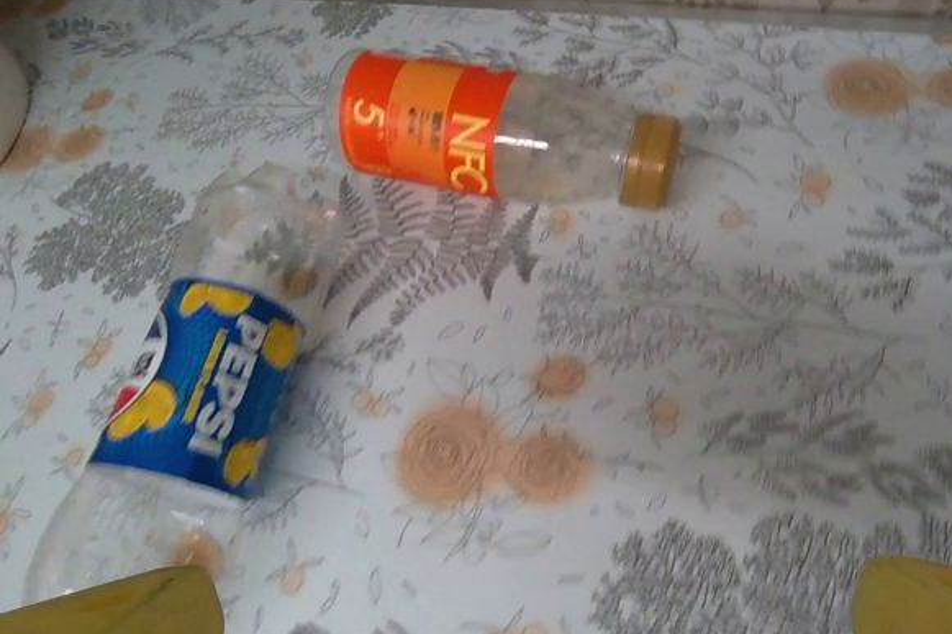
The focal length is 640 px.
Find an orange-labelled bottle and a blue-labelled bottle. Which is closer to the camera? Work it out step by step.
Orange-labelled bottle: at (456, 126), depth ≈ 27.2 cm
Blue-labelled bottle: at (166, 487), depth ≈ 22.6 cm
Depths: 22.6 < 27.2
Answer: blue-labelled bottle
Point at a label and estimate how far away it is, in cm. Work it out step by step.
Pixel: (417, 118)
Edges: (414, 180), (432, 59)
Size in pixels = sqrt((432 - 414)^2 + (180 - 59)^2) = 122 px
Physical size ≈ 5.4 cm
Depth = focal length * physical size / size in pixels = 640 * 5.4 / 122 = 28.3 cm
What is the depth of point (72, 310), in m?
0.34
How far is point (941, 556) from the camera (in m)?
0.21
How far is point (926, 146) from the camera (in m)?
0.29
